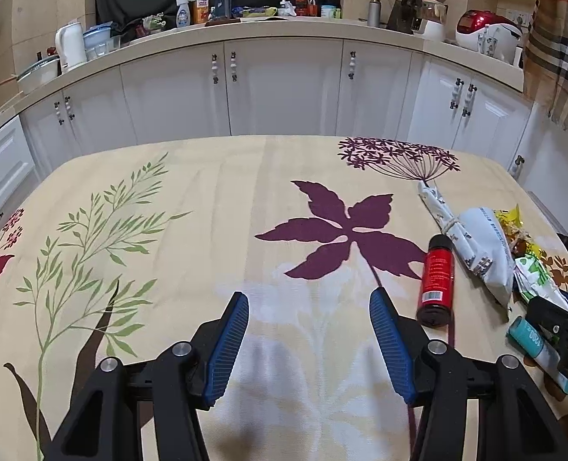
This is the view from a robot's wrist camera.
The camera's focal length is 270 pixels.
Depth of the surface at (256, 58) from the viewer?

It's about 80.7 cm away.

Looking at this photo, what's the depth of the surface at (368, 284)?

It's about 16.9 cm away.

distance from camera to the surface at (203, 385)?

The depth is 6.6 cm.

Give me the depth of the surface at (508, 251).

It's 14.3 cm away.

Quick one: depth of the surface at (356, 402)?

11.4 cm from the camera.

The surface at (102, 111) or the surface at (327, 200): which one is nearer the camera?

The surface at (327, 200) is nearer.

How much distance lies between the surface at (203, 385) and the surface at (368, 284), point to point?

13.1 cm or so.

